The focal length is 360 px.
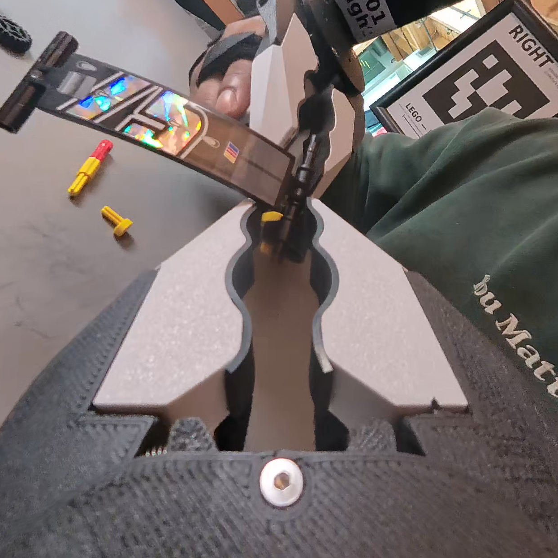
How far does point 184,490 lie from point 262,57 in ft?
0.544

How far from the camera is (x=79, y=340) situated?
79mm

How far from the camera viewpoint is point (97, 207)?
0.620ft

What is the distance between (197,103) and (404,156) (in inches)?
13.46

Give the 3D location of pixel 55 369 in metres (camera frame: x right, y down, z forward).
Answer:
(-0.043, 0.017, 0.073)

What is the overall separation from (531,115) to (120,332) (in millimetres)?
773

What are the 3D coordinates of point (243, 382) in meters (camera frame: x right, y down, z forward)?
(-0.007, 0.021, 0.078)

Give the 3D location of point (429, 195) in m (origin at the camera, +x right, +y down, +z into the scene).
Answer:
(0.158, -0.090, 0.368)

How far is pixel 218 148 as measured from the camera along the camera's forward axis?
11.9 cm

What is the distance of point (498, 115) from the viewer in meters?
0.371

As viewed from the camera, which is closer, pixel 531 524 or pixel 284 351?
pixel 531 524

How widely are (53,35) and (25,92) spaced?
18.1cm

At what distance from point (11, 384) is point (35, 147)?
0.389 ft

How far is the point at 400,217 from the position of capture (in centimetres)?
38.7

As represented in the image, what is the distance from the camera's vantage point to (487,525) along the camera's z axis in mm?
50

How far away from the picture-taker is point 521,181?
0.314m

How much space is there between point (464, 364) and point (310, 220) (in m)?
0.065

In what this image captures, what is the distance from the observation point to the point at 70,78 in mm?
112

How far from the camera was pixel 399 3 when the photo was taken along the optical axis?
19.6 centimetres
